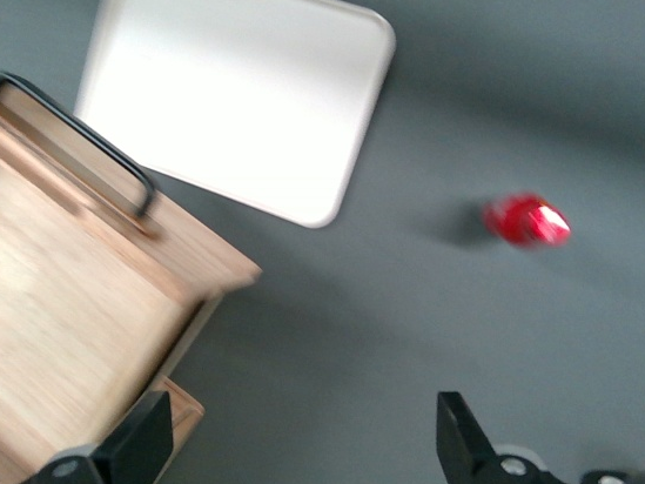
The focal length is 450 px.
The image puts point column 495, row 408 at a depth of 56.0 cm.
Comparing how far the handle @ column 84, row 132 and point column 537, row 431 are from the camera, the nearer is the handle @ column 84, row 132.
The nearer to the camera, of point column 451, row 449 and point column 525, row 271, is point column 451, row 449.
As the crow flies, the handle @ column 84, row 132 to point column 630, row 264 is 57.3 cm.
